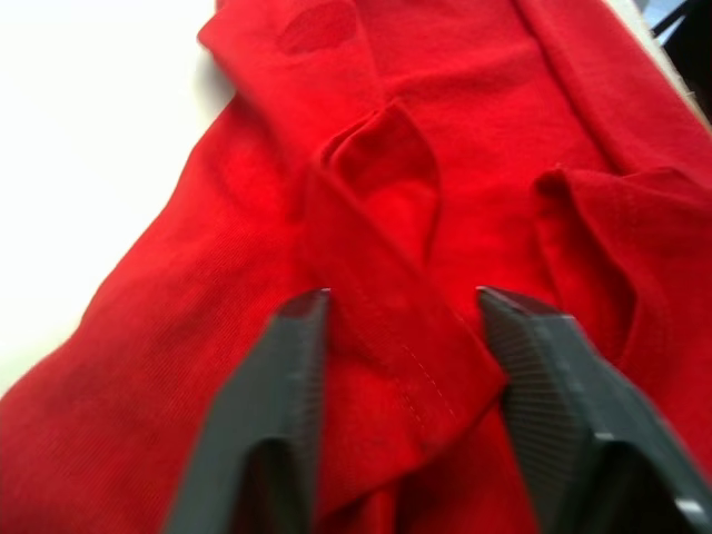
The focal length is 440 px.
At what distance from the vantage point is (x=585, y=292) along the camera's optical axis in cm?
11.3

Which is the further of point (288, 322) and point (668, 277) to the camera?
point (668, 277)

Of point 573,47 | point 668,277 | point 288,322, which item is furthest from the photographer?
point 573,47

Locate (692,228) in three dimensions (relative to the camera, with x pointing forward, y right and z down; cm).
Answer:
(11.5, 9.0, -1.0)

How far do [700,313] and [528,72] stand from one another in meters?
0.112

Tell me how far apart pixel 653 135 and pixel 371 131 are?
10.5 cm

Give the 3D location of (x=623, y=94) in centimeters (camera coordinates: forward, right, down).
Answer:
(16.2, 10.1, -6.5)

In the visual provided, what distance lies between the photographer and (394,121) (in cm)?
12.5

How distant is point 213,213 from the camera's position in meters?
0.114

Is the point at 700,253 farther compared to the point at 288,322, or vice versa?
the point at 700,253

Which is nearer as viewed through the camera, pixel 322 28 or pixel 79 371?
pixel 79 371

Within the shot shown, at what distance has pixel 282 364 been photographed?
0.067 meters

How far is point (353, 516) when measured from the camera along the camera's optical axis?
80 millimetres

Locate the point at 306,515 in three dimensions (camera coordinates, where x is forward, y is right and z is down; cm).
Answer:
(6.4, -0.7, 3.7)

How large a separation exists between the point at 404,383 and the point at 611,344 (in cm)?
5.4

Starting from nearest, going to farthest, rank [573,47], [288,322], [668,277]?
[288,322]
[668,277]
[573,47]

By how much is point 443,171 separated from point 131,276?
0.091 metres

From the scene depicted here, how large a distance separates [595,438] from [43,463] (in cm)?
9.0

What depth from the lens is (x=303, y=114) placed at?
0.125 m

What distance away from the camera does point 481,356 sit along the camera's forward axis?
0.081 m

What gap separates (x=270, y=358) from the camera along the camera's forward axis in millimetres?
68

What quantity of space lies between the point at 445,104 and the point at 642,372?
0.103 m

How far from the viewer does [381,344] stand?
0.302 feet
